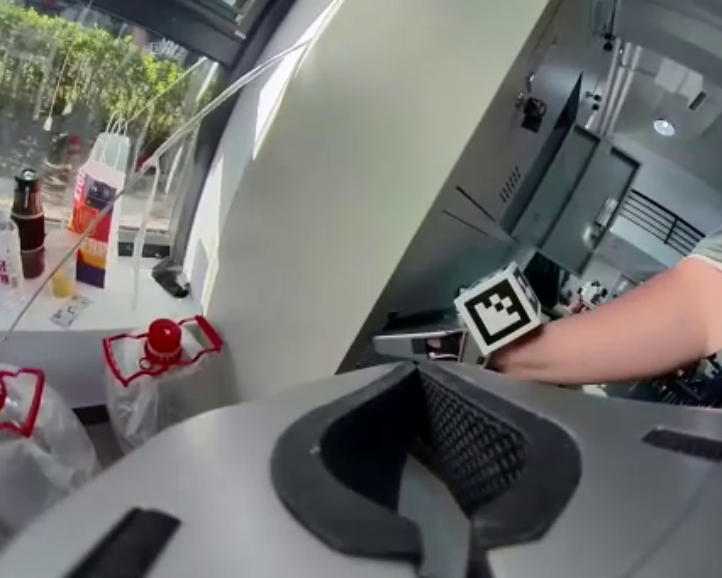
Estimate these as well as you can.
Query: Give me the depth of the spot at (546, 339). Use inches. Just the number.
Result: 9.0
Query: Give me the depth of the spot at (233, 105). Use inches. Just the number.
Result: 22.6
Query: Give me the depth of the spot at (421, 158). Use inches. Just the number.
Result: 9.5
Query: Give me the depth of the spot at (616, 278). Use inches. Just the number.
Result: 168.6
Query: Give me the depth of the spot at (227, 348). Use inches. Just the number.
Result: 21.9
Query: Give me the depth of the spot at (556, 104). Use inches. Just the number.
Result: 12.1
